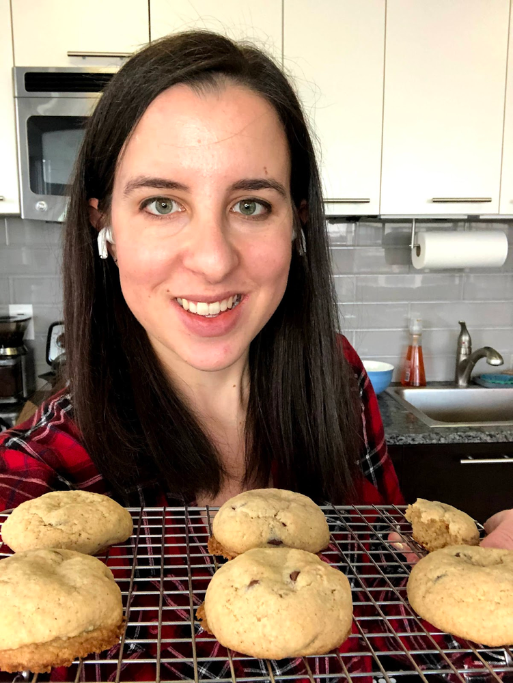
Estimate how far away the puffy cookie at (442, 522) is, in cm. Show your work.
Edge pixels: (408, 521), (475, 521)
Real span ≈ 9.3 cm
Span in the image = 475 − 408 = 67 px
Focal length ≈ 550 px
Depth = focal length × real span / span in the image = 550 × 9.3 / 67 = 76.3 cm
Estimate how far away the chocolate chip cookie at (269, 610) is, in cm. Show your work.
Edge pixels: (203, 606), (353, 606)
Real span ≈ 15.7 cm
Span in the image = 353 − 203 = 150 px
Depth = focal length × real span / span in the image = 550 × 15.7 / 150 = 57.6 cm
